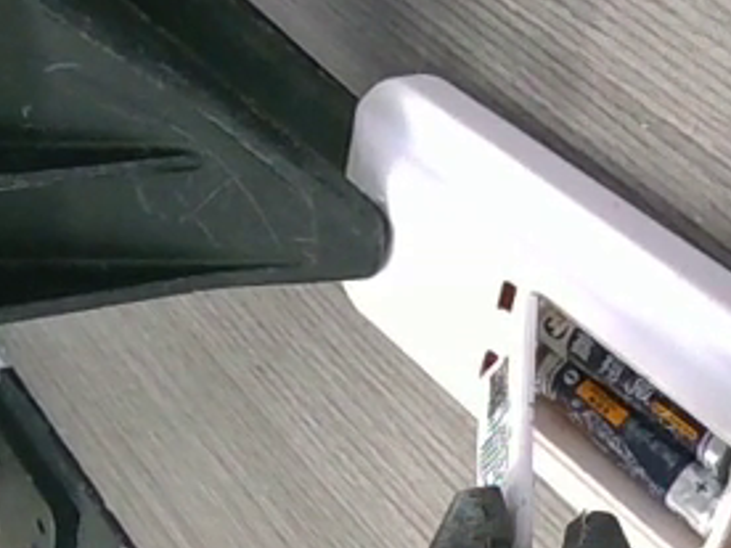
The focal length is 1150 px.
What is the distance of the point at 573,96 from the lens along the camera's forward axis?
0.195 m

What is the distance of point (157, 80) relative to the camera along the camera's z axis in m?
0.189

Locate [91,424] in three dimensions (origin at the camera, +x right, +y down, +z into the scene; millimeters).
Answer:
(-90, 52, 404)

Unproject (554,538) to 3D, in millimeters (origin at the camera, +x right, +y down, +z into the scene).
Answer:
(36, 51, 214)

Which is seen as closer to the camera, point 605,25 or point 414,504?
point 605,25

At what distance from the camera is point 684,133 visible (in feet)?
0.581

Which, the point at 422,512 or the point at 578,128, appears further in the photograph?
the point at 422,512

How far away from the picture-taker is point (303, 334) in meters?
0.281

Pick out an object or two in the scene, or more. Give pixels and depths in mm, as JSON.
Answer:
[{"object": "batteries", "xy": [631, 424], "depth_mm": 169}]

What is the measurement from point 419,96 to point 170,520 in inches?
8.06

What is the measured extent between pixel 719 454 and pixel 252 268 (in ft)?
0.295

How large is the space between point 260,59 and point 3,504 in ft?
0.988

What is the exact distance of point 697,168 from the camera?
0.176 meters

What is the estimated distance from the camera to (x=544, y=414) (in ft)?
0.597

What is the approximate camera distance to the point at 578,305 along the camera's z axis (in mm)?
175

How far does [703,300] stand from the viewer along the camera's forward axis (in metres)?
0.162
